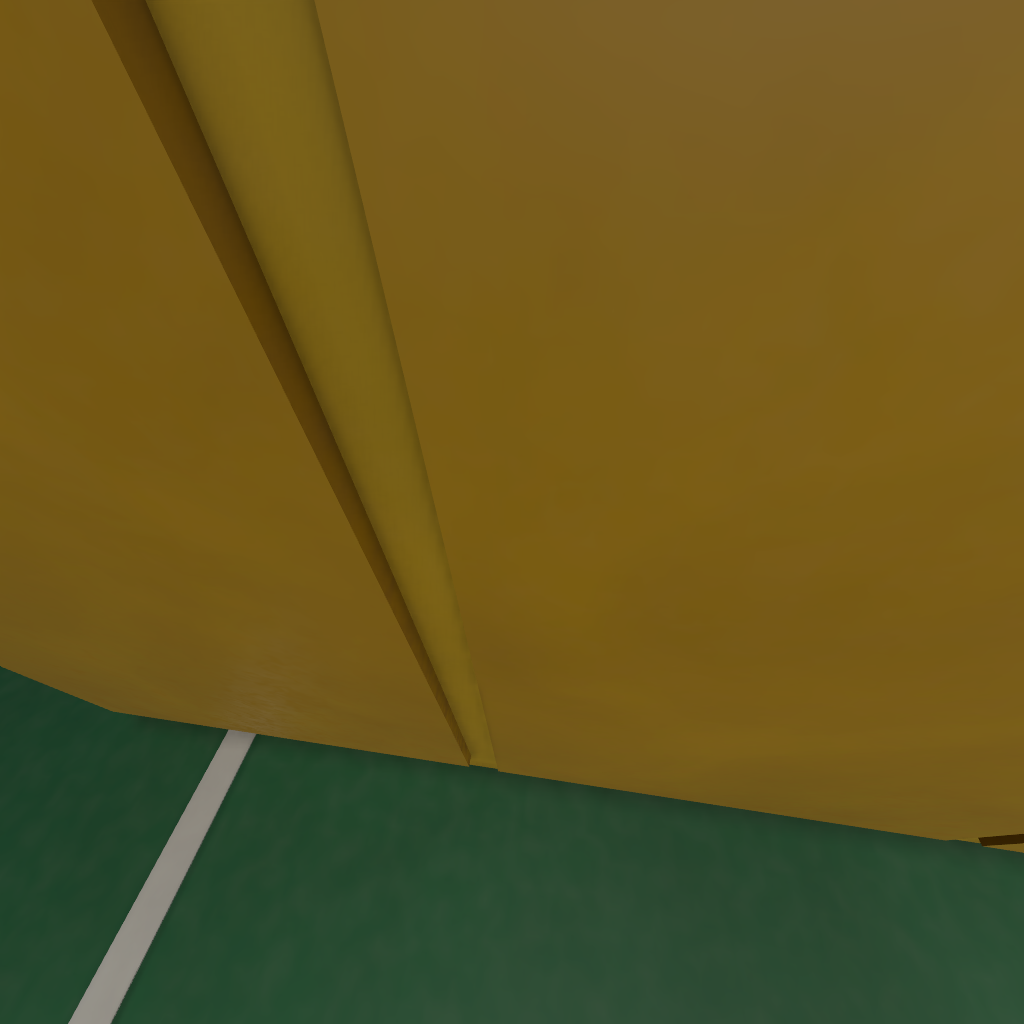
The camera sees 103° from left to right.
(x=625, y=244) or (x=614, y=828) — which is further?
(x=614, y=828)

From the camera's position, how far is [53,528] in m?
0.314

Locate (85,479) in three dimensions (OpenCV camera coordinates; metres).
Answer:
(-0.274, -0.021, 0.260)

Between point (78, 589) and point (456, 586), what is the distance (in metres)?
0.402

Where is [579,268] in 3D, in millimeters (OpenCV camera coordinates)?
(22, -80, 133)

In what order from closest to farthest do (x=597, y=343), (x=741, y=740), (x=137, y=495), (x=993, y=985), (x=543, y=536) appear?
(x=597, y=343)
(x=543, y=536)
(x=137, y=495)
(x=741, y=740)
(x=993, y=985)

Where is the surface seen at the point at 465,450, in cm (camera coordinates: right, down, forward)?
(-2.3, -3.0, 19.9)

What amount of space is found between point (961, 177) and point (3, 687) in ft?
5.925

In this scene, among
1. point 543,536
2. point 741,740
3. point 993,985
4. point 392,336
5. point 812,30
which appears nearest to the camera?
point 812,30

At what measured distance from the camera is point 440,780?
0.894 metres

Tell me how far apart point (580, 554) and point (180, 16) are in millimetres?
255

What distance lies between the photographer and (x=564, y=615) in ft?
1.008

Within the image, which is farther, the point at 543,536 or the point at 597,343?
the point at 543,536

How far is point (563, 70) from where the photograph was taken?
10.1 cm

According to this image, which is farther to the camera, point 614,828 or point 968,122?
point 614,828

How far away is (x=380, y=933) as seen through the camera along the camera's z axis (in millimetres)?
738

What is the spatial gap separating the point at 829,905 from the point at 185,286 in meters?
1.238

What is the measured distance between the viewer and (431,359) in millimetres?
165

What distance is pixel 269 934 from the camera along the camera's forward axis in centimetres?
74.0

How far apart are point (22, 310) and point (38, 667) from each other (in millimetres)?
851

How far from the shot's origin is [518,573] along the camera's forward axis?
27.3cm

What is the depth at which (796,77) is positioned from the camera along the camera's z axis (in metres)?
0.097

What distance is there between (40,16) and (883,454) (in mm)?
306
